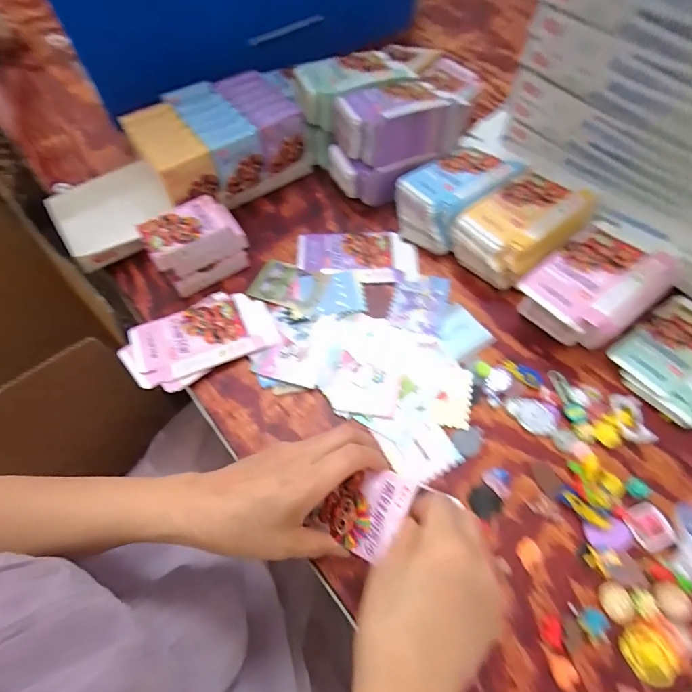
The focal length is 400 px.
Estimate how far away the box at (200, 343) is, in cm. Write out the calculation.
Endpoints: (128, 372), (267, 306)
Real size ≈ 17.1 cm
Size in pixels = √((267 − 128)² + (372 − 306)²) = 154 px
Distance from the camera = focal length × real size ÷ size in pixels = 400 × 17.1 ÷ 154 = 44.4 cm
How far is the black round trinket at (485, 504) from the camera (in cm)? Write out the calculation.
Endpoints: (471, 488), (496, 514)
Real size ≈ 3.2 cm
Size in pixels = √((496 − 471)² + (514 − 488)²) = 36 px
Distance from the camera = focal length × real size ÷ size in pixels = 400 × 3.2 ÷ 36 = 35.6 cm
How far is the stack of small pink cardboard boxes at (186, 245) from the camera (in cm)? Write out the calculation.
Endpoints: (154, 266), (238, 224)
Real size ≈ 11.3 cm
Size in pixels = √((238 − 154)² + (266 − 224)²) = 94 px
Distance from the camera = focal length × real size ÷ size in pixels = 400 × 11.3 ÷ 94 = 48.1 cm
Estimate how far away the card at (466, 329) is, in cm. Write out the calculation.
Endpoints: (449, 305), (491, 344)
Real size ≈ 6.5 cm
Size in pixels = √((491 − 449)² + (344 − 305)²) = 57 px
Distance from the camera = focal length × real size ÷ size in pixels = 400 × 6.5 ÷ 57 = 45.6 cm
